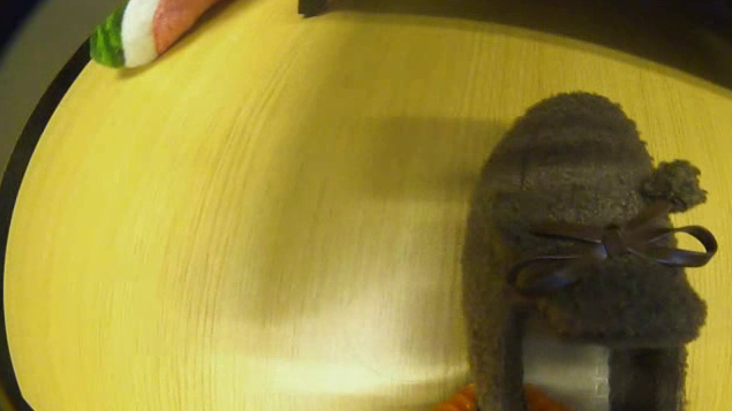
Q: The point at column 726, row 59 — depth?
A: 10.5 cm
B: 18.7 cm
A: B
Q: Guess how far the point at column 491, row 27 is from the lens.
A: 38.1 cm
B: 23.0 cm
A: B
Q: distance from camera to the point at column 457, row 92?
A: 10.7 cm
B: 21.2 cm
C: 42.3 cm
D: 5.4 cm
A: B
Q: For this image, determine the depth of the point at column 492, row 138.
A: 6.4 cm
B: 11.2 cm
C: 34.3 cm
D: 19.6 cm
A: D
